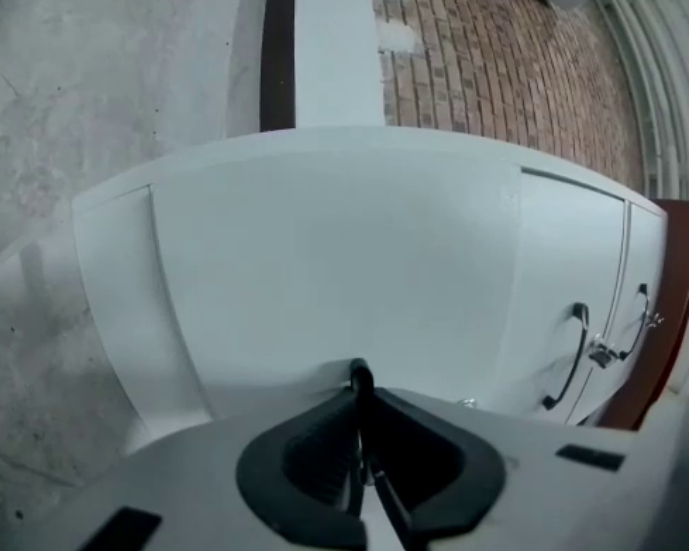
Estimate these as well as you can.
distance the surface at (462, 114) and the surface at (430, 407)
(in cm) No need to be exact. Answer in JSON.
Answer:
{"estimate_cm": 85}
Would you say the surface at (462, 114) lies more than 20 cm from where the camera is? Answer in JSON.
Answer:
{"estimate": true}
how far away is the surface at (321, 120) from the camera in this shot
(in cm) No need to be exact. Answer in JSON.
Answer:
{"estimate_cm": 51}
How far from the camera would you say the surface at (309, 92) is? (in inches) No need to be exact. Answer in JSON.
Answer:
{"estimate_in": 19}
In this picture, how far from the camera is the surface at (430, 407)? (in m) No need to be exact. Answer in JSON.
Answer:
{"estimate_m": 0.08}
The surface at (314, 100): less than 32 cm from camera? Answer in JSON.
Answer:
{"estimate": false}
